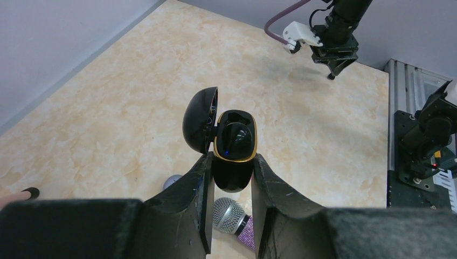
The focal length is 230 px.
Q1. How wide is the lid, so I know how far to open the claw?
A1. 1.6 centimetres

